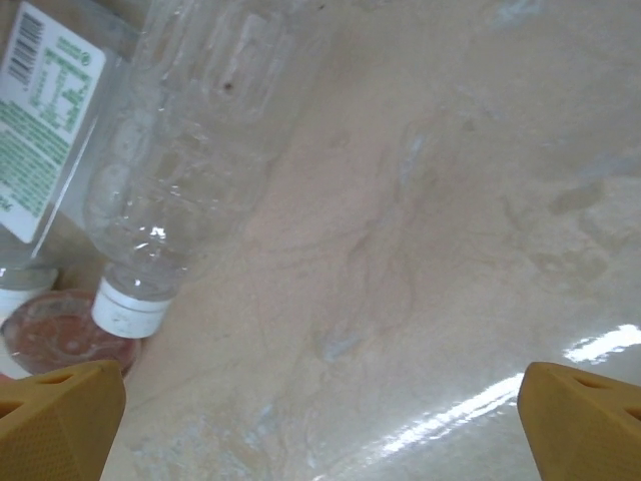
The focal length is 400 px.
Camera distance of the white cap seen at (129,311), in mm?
164

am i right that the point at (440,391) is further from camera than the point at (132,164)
Yep

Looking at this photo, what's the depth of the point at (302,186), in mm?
183

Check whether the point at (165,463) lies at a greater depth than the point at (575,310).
Yep

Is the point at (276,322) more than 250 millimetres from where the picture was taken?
Nope

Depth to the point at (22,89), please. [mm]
171

